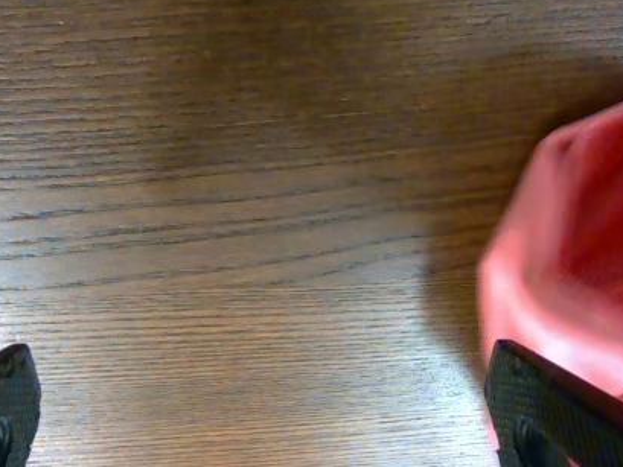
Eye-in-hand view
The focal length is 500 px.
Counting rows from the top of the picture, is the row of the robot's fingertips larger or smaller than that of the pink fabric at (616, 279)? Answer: Larger
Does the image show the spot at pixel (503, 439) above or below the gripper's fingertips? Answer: Below
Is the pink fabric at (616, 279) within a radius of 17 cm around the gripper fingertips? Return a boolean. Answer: True
